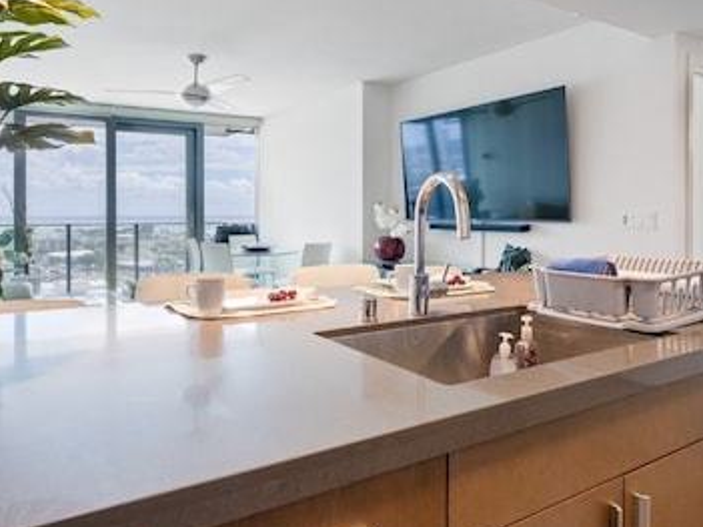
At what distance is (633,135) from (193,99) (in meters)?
3.05

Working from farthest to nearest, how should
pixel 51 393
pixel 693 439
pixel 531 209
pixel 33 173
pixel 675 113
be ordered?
pixel 33 173, pixel 531 209, pixel 675 113, pixel 693 439, pixel 51 393

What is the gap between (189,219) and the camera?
6.43 meters

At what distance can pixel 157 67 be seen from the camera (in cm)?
430

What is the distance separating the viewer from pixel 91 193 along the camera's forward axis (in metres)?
5.85

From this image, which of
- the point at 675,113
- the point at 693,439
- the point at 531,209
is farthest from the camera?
the point at 531,209

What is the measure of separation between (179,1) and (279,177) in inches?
142

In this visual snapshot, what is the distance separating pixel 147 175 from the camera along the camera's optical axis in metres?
6.17

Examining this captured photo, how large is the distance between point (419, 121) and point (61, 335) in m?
4.23

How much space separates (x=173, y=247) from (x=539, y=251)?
4.23 meters

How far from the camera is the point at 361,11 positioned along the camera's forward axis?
10.8ft

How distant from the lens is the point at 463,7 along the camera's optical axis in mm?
3312

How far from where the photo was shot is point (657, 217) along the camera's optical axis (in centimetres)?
356

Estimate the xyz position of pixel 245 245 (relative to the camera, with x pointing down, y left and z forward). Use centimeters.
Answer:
(-22, 123, 591)

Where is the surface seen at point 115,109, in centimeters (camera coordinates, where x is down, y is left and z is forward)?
(-178, 275, 575)

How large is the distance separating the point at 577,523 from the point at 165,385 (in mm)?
688

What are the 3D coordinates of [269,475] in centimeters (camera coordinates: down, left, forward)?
(22, 9, 57)

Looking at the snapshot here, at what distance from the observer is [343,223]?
17.8ft

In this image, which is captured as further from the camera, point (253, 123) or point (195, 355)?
point (253, 123)

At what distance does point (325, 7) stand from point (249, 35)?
2.36 feet

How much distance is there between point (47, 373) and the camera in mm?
844

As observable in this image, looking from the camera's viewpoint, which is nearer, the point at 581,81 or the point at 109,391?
the point at 109,391

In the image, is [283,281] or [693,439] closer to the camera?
[693,439]
